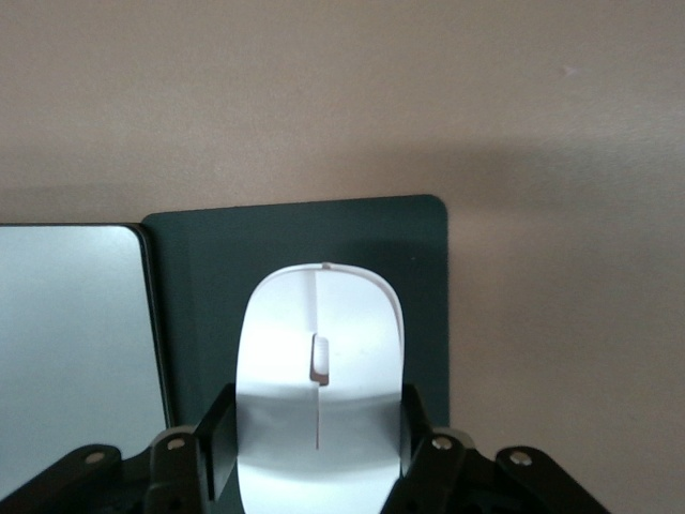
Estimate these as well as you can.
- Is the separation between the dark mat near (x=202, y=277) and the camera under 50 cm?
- yes
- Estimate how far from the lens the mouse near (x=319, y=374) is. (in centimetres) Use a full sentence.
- The mouse near (x=319, y=374) has a depth from the camera of 14.1 cm.
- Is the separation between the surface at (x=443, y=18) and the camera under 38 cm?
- yes
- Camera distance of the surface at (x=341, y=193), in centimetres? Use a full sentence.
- Along the camera's viewing axis, the surface at (x=341, y=193) is 21.2 cm out.
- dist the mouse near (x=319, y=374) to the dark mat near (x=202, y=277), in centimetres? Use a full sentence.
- Measured point to point, the mouse near (x=319, y=374) and the dark mat near (x=202, y=277) are 11.2 cm apart.
